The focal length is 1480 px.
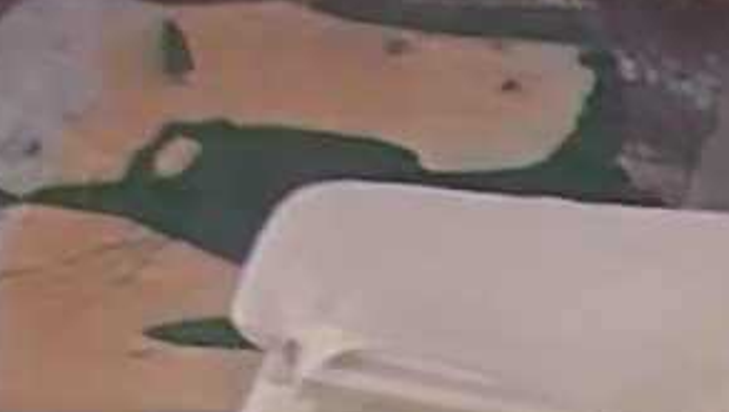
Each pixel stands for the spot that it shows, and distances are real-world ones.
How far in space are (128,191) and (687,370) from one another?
2.108 m

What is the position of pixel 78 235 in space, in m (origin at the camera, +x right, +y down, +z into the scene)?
(-0.510, 0.054, 2.666)

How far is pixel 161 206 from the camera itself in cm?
290.8

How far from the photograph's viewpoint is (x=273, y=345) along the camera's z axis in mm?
992

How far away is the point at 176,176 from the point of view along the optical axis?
2.917 meters

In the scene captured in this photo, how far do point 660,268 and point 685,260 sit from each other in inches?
0.81

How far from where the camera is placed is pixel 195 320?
2490mm

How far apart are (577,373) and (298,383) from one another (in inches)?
7.43

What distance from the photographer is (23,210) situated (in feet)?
8.900

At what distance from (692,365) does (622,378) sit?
46 millimetres

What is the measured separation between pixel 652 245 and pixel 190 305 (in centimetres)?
159.4

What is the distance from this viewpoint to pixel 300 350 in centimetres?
98.5

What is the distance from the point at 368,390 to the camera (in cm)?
99.6

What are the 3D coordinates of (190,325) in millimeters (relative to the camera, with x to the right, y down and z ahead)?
(-290, 201, 2483)

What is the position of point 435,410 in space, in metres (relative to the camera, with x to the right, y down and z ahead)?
(0.047, 0.137, 0.982)

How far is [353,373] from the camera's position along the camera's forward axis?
3.240ft

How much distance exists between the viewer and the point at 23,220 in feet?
8.894
